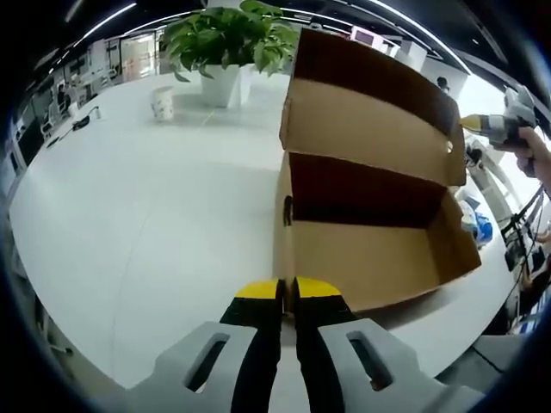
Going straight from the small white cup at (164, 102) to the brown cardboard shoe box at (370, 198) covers 476 mm.
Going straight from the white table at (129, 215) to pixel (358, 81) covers 378 mm.
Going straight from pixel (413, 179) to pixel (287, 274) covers 211 mm.
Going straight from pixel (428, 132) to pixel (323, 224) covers 248 mm.
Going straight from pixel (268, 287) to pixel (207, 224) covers 153 mm.
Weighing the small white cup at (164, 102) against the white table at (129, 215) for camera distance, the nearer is the white table.
